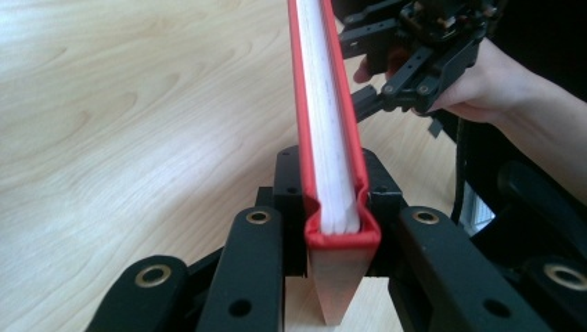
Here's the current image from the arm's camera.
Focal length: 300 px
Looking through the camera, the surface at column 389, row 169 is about 39.7 cm away.
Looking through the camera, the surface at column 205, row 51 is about 33.2 cm away.
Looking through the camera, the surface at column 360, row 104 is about 20.9 cm away.
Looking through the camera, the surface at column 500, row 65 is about 24.2 cm away.
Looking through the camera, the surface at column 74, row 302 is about 18.3 cm away.
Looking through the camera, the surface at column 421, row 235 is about 6.8 cm away.
